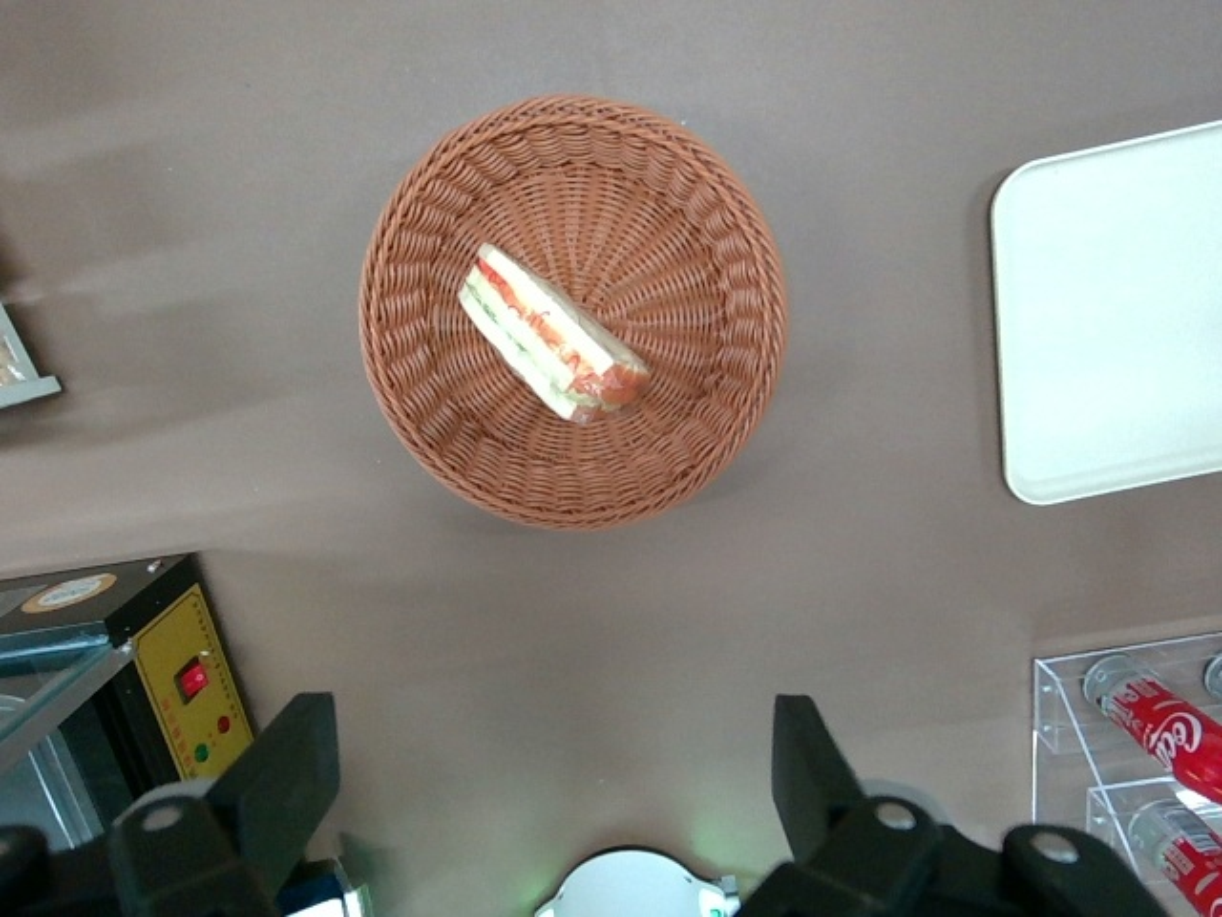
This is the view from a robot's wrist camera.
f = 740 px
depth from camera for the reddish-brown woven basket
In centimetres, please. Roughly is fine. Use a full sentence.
Measured from the camera, the reddish-brown woven basket is 54 centimetres away.
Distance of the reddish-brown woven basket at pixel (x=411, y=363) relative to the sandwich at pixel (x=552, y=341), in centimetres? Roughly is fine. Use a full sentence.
The straight-line distance between the sandwich and the reddish-brown woven basket is 13 centimetres.
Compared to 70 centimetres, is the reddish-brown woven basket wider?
nope
